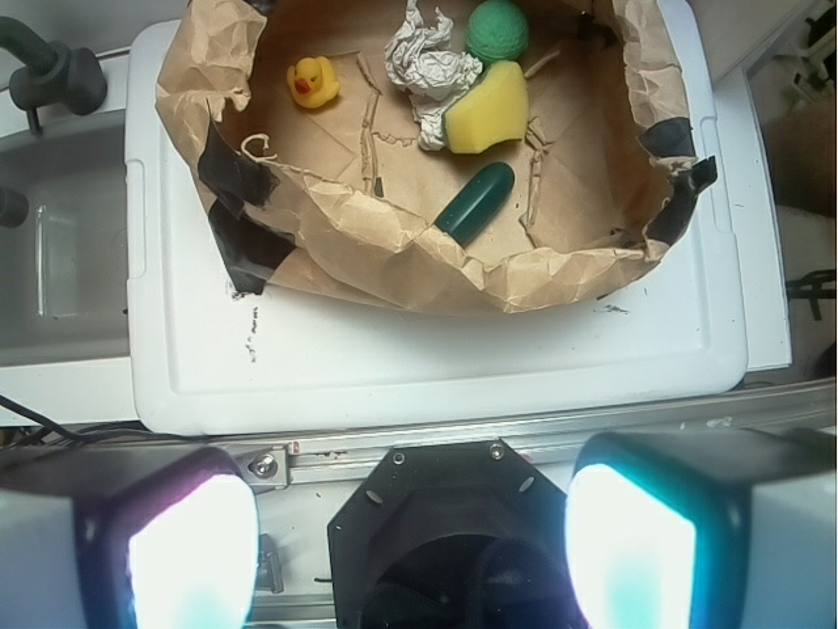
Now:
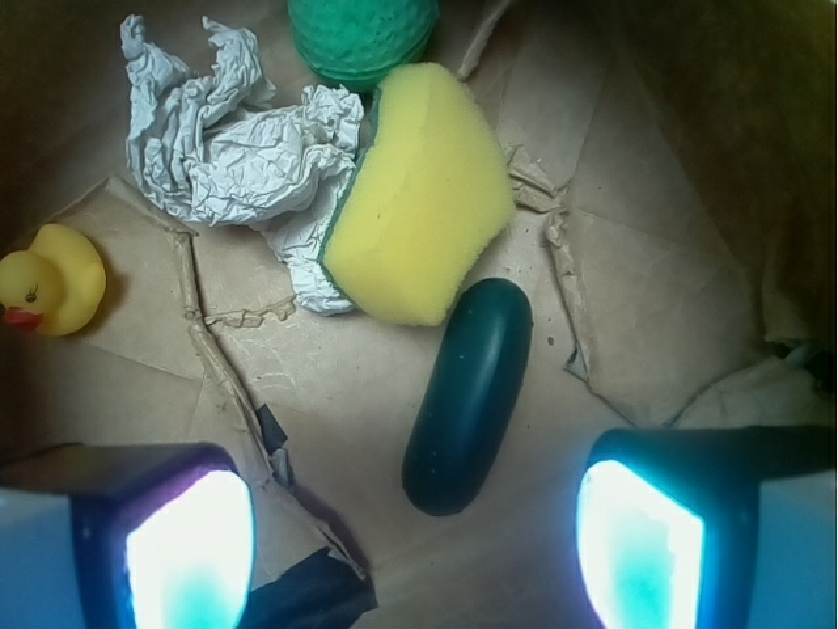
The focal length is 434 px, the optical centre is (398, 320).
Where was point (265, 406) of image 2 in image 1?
[380, 178]
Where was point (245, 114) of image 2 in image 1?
[437, 50]
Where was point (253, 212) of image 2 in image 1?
[427, 86]
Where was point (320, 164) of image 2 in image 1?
[458, 81]
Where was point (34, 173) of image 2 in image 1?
[319, 32]
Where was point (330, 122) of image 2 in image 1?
[466, 69]
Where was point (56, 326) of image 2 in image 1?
[307, 100]
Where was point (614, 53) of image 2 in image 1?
[595, 96]
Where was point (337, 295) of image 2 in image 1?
[440, 135]
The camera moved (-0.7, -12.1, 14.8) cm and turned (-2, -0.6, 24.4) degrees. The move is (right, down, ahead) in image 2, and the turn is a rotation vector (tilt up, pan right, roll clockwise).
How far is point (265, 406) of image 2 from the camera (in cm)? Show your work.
Same point in image 1: (380, 178)
Lens distortion: small
With the camera's turn undone = (380, 178) rotated by (2, 0.6, -24.4) degrees = (323, 181)
Parallax in y = 181 - 406 = -225 px
Pixels from centre = 181 - 320 = -139 px
Depth = (focal length · move down - pixels from centre · move ahead) / parallax = (434 · (-12.1) - (-139) · 14.8) / (-225) = (-5251.4 - (-2057.2)) / (-225) = -3194.2 / (-225) = 14.2 cm
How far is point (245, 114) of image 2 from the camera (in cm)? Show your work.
Same point in image 1: (437, 50)
Lens distortion: too large to triangulate
Estimated depth ≈ 10.9 cm
